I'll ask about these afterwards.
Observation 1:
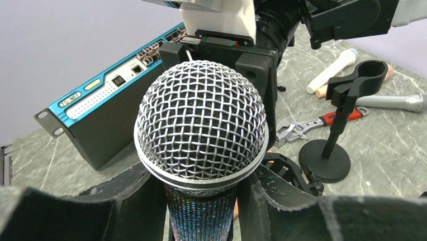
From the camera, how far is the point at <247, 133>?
About 8.9 cm
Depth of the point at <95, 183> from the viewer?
About 56.4 cm
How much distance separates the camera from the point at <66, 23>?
About 59.6 cm
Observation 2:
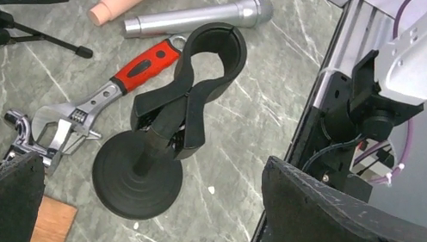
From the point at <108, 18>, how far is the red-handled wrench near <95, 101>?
About 12.6 cm
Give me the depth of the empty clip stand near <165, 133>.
About 23.5 cm
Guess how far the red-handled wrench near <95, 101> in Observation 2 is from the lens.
About 45.6 cm
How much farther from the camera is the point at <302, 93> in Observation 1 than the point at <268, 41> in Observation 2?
9.6 cm
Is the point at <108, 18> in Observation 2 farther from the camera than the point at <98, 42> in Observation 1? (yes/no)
No
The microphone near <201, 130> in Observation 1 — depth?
About 8.2 cm
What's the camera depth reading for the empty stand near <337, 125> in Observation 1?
About 44.1 cm
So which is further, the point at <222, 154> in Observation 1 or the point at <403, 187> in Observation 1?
The point at <403, 187> in Observation 1
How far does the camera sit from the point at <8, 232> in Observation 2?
About 10.9 cm
